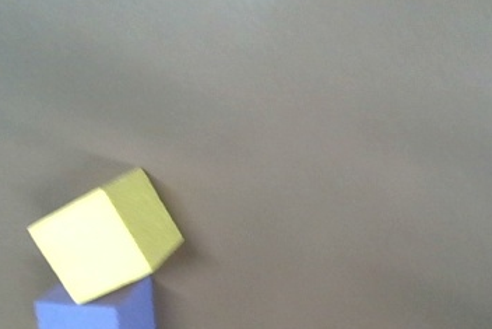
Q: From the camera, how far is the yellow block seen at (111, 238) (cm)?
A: 33.7
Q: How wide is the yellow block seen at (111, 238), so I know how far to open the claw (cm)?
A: 8.3
